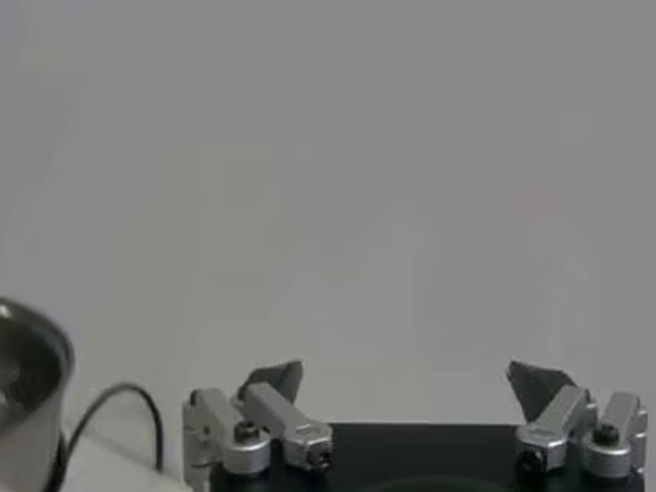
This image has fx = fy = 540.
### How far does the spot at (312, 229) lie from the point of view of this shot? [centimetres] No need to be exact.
I'd say 50 centimeters.

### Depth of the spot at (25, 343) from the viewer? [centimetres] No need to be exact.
Looks like 39 centimeters.

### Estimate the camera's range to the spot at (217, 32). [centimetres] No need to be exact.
Somewhere near 52 centimeters.

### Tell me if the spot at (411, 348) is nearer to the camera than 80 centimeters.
Yes.

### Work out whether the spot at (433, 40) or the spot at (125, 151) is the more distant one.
The spot at (125, 151) is the more distant one.

